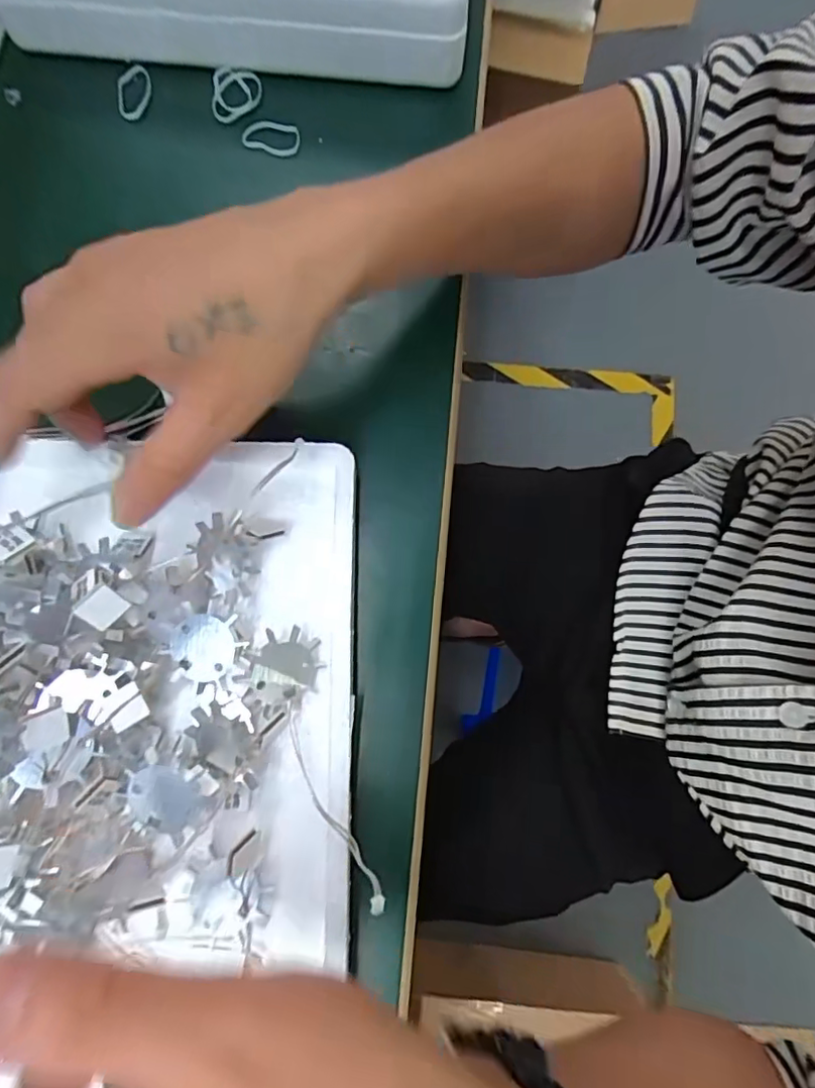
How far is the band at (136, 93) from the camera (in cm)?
34.2
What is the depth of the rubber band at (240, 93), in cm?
34.3
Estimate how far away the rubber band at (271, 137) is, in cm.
33.9
